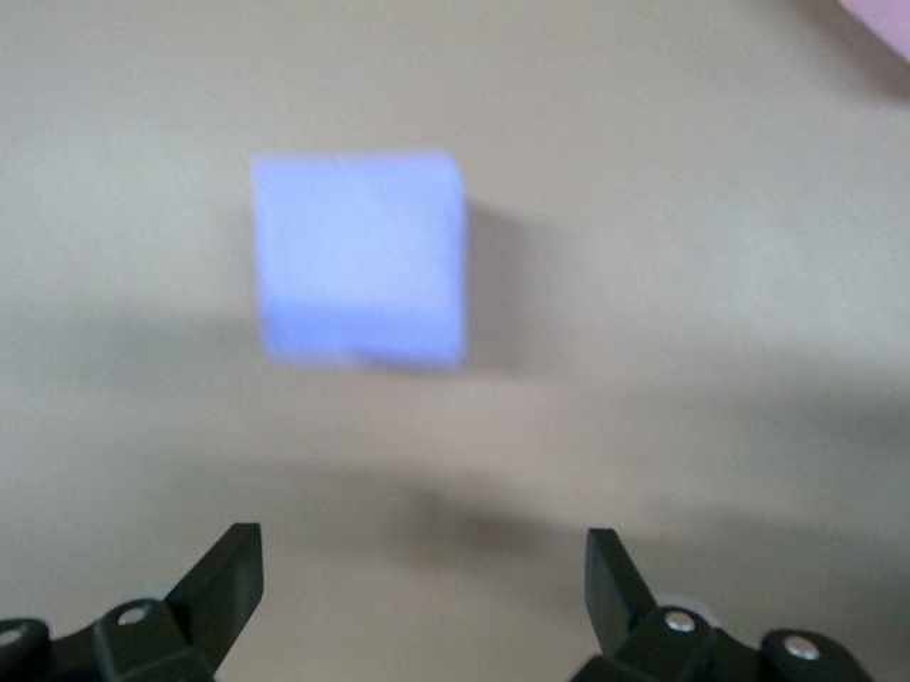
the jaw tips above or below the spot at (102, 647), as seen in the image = above
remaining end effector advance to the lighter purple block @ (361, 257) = 0.9 cm
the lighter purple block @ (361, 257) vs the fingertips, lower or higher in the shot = higher
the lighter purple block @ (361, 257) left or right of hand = left
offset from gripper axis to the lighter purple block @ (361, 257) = left 1.9 cm and up 8.9 cm
